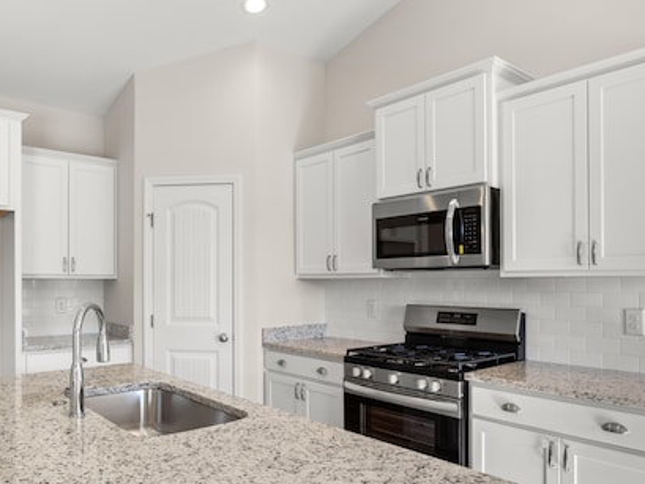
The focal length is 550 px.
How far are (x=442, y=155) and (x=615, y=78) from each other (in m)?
0.81

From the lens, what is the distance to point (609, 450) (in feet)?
7.09

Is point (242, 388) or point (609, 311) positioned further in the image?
point (242, 388)

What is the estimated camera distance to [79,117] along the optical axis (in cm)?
433

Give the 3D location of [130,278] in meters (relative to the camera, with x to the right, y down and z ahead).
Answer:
(-1.39, 0.26, 3.85)

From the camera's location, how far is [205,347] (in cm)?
373

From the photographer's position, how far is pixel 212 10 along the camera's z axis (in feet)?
11.4

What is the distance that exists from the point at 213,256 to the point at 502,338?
1919 millimetres

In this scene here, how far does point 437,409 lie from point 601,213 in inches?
44.0

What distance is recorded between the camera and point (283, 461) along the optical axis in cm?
124

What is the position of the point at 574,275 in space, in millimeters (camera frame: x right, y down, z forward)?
(1098, 153, 2558)

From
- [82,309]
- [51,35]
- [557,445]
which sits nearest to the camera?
[82,309]

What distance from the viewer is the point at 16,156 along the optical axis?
337cm

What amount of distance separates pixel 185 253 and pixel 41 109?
166 cm

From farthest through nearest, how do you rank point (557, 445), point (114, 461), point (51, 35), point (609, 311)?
point (51, 35) → point (609, 311) → point (557, 445) → point (114, 461)

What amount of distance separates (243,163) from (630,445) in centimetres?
272

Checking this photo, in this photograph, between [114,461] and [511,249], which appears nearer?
[114,461]

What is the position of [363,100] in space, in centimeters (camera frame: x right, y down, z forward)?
(28, -101, 407)

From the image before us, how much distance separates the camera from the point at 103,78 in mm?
3925

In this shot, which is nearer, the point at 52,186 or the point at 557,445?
the point at 557,445

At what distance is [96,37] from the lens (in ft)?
11.5

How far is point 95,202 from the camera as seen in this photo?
4019 mm

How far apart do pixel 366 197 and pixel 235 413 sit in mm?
2087
